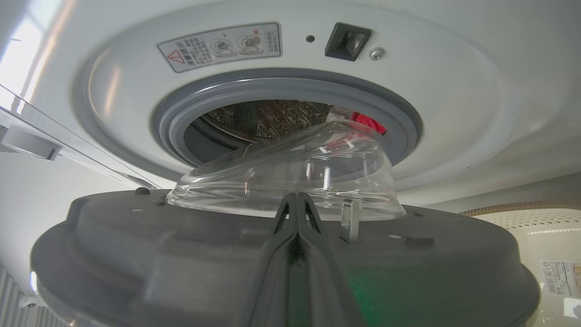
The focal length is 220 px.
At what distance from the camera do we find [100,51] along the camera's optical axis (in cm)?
13.4

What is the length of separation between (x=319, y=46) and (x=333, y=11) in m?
0.024

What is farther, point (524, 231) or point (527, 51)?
point (524, 231)

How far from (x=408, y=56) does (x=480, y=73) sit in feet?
0.185

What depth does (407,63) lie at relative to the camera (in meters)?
0.142

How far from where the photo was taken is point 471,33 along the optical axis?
11.5cm

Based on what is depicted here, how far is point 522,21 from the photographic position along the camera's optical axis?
103mm

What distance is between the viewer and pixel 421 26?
0.375ft

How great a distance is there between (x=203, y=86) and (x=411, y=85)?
0.510 ft

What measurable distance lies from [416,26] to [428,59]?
0.032 m

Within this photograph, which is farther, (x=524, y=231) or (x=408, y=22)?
(x=524, y=231)

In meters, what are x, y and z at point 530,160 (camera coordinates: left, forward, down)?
(-0.317, 0.280, -0.005)

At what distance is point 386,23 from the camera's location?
0.375 ft

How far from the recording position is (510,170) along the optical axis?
32.8cm

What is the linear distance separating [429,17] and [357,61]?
0.044m

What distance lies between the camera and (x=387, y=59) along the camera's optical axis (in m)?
0.139

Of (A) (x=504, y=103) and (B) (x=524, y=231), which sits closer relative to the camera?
(A) (x=504, y=103)

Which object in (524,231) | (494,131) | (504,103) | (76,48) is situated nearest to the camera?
(76,48)

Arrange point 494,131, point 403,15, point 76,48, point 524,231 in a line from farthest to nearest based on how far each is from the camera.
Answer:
point 524,231
point 494,131
point 76,48
point 403,15

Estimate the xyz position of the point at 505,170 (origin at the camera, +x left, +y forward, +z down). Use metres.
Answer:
(-0.331, 0.331, 0.010)

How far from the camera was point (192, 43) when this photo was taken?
131 mm

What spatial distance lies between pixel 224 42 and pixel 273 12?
0.120ft

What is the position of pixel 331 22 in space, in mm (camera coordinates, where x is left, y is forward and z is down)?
(-22, 116, -74)
